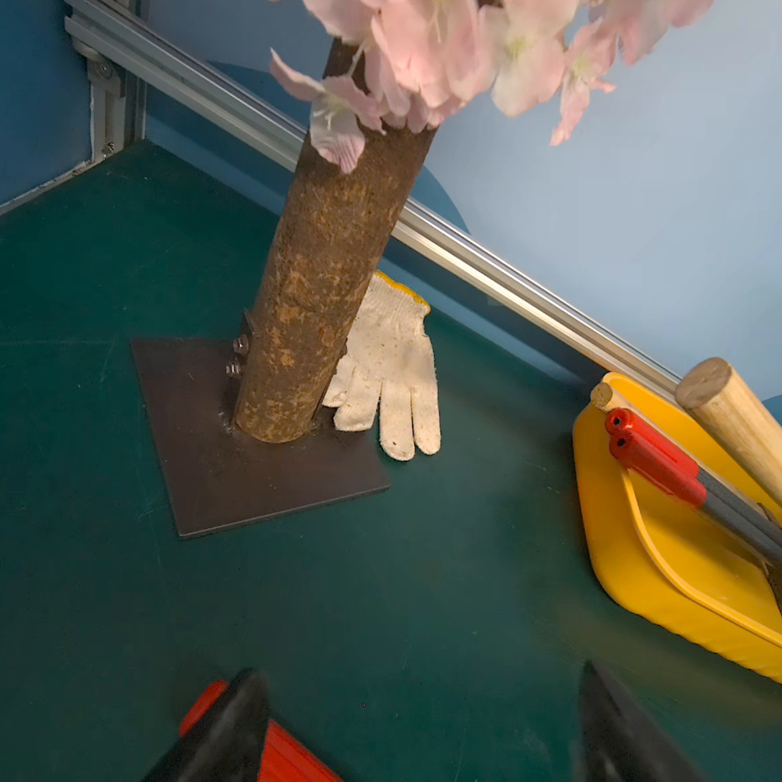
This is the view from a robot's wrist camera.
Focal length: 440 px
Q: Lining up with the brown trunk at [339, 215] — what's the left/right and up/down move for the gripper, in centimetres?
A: 3.6 cm to the left / 7.5 cm up.
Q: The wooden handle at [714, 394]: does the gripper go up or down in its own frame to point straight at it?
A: Down.
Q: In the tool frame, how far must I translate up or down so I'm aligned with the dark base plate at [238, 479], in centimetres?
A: 6.5 cm down.
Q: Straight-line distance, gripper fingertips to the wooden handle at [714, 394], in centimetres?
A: 26.8 cm.
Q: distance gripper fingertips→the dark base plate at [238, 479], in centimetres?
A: 20.8 cm.
